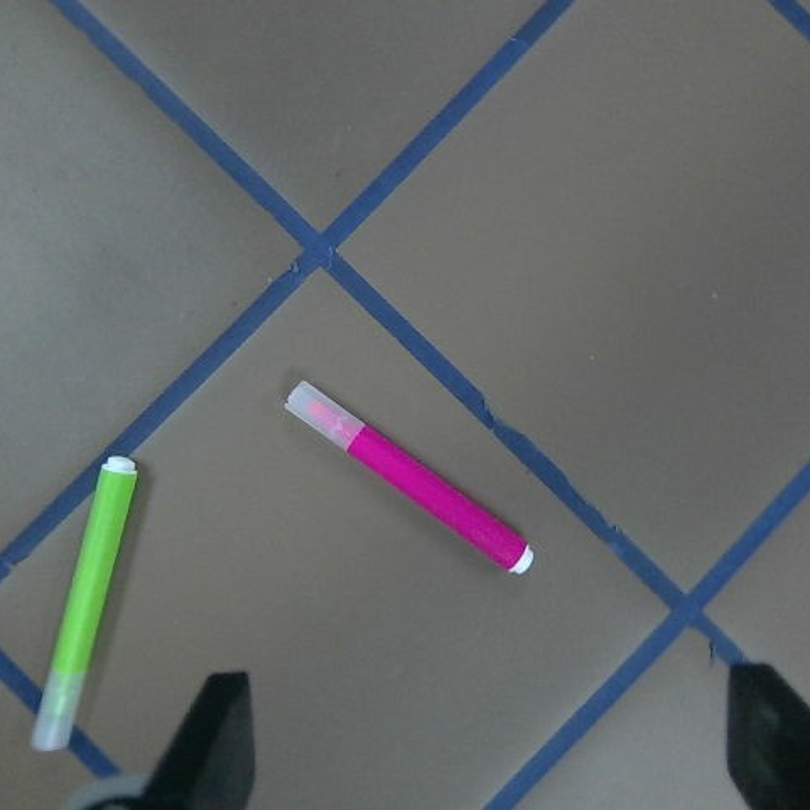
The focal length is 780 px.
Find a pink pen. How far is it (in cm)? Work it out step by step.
Pixel: (309, 404)
Edges: (292, 390), (529, 564)
Span in the image = √((529 - 292)² + (564 - 390)²) = 294 px
Physical span ≈ 13.4 cm
Depth = focal length × physical span / span in the image = 780 × 13.4 / 294 = 35.6 cm
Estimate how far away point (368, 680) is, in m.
0.363
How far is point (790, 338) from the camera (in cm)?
36.9
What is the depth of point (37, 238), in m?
0.366
